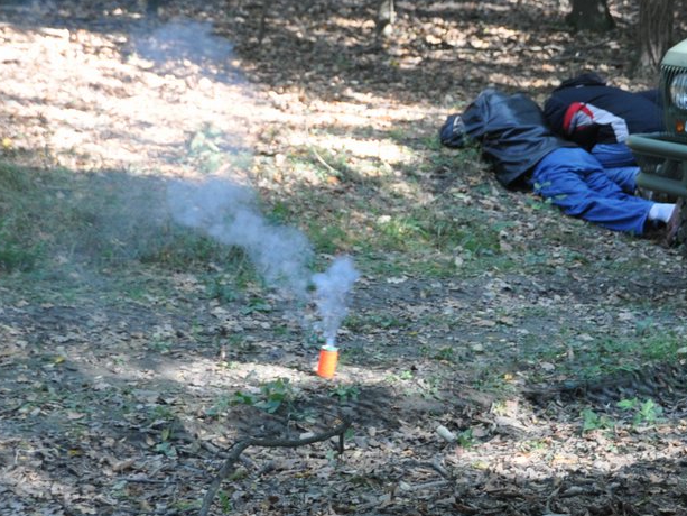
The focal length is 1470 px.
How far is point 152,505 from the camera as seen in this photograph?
4.90 m

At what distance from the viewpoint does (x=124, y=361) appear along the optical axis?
6.72 metres

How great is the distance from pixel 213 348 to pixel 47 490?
201cm

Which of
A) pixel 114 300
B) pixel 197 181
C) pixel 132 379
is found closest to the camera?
pixel 132 379

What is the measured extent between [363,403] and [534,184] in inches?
196

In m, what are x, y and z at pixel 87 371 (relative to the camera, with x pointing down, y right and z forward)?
(0.50, -1.13, 6.52)

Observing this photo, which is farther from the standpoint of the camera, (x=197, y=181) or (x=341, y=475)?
(x=197, y=181)

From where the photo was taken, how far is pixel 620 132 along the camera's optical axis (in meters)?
10.9

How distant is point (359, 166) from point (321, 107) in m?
2.19

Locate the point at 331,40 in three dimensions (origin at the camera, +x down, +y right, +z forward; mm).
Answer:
(-2380, -137, 15954)

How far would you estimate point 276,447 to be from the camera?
548 cm

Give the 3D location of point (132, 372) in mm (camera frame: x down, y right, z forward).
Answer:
(505, -934, 6544)

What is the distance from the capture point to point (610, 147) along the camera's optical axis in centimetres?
1079

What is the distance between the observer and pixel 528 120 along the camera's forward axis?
11.5m

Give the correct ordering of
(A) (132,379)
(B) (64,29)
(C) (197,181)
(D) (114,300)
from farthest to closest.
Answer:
(B) (64,29) → (C) (197,181) → (D) (114,300) → (A) (132,379)

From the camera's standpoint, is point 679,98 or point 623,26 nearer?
point 679,98

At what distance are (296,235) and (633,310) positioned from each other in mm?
2279

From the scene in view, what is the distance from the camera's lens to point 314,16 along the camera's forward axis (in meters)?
17.1

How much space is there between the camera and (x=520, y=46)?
52.3 feet

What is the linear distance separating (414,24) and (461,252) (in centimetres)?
825

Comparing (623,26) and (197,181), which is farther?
(623,26)

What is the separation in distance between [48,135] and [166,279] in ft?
11.1

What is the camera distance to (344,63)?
15.0 metres
